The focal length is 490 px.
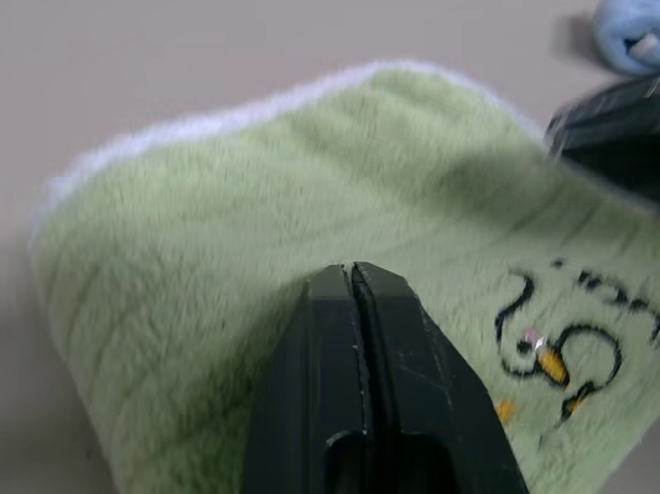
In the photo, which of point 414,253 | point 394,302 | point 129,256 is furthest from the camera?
point 414,253

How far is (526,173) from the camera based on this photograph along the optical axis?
0.146 meters

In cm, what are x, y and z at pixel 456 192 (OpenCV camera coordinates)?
(3.6, -1.5, 14.1)

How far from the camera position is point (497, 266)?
0.404ft

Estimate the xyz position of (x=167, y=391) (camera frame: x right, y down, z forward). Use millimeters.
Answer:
(-27, 24, 81)

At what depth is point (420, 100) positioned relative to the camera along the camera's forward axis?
0.157m

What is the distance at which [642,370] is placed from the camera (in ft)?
0.368

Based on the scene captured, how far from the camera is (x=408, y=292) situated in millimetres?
80

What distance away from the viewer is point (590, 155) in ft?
0.367

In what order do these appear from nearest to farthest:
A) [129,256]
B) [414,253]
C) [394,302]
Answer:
1. [394,302]
2. [129,256]
3. [414,253]

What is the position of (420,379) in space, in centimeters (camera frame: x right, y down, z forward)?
(1.2, 1.7, 6.4)

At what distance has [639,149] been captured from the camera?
108 mm

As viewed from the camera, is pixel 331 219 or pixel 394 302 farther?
pixel 331 219

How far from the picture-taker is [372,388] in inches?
2.59

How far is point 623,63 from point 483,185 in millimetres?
308

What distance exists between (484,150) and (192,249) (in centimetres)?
9.2

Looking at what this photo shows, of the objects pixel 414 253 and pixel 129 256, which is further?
pixel 414 253

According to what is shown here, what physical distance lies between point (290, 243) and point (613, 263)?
8.5cm

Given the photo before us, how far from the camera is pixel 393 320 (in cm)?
7.3

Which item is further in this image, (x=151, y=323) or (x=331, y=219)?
(x=331, y=219)

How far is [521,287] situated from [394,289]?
5.2 cm

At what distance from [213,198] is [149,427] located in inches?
2.23

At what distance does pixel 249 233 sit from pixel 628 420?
0.091 meters
